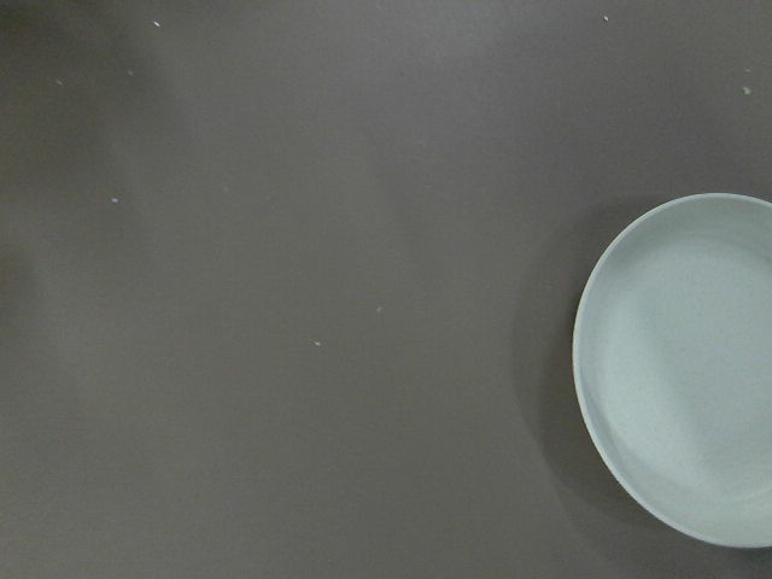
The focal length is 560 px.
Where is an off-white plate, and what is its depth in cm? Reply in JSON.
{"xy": [673, 326], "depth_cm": 34.3}
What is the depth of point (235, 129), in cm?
33.7
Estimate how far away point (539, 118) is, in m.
0.36
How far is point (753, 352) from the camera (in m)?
0.35
